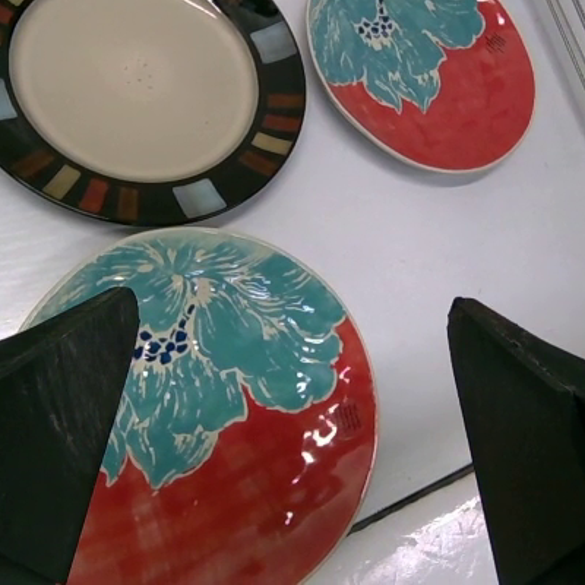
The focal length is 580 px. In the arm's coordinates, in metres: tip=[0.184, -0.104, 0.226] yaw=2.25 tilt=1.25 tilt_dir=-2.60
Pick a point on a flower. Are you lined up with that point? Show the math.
Flower: at (392, 3)
Going straight down, the gripper lands at: (167, 380)
Error right in the picture ≈ 0.156 m
Error up in the picture ≈ 0.317 m
Picture right, in the arm's axes = (cos(yaw), sin(yaw)) = (cos(2.25), sin(2.25)) = (-0.628, 0.778)
Picture up, in the arm's axes = (-sin(yaw), cos(yaw)) = (-0.778, -0.628)
Move = error right × picture right + error up × picture up = 0.156 × (-0.628, 0.778) + 0.317 × (-0.778, -0.628) = (-0.345, -0.078) m
Target = tip + move = (0.184, -0.104) + (-0.345, -0.078) = (-0.161, -0.182) m
Distance to move = √((-0.345)² + (-0.078)²) = 0.354 m
Lined up (within 0.02 m)? 0.354 ≥ 0.02, so no
